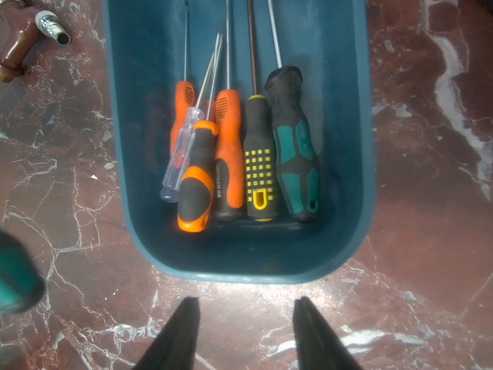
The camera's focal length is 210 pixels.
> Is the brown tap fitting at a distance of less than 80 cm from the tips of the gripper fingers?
Yep.
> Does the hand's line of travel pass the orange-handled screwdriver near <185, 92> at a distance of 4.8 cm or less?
Nope.
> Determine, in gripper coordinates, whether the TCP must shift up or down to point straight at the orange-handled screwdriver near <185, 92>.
Up.
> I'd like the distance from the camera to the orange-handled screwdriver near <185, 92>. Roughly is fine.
19 cm.
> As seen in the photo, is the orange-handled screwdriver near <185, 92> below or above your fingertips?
Above.
